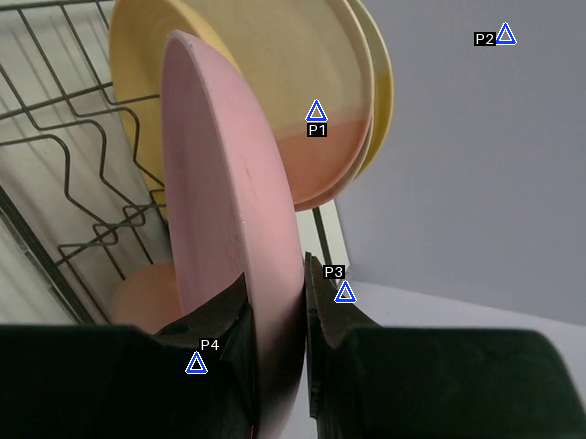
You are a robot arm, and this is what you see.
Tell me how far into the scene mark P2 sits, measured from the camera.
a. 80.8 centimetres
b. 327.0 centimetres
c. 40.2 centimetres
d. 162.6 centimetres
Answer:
c
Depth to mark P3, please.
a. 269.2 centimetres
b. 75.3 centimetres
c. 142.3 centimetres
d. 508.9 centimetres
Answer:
b
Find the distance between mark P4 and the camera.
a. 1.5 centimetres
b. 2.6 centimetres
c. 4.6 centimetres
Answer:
c
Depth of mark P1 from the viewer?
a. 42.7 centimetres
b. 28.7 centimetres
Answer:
b
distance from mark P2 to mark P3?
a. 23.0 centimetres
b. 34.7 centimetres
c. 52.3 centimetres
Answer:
c
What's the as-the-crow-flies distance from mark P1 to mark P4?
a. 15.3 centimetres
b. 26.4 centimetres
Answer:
b
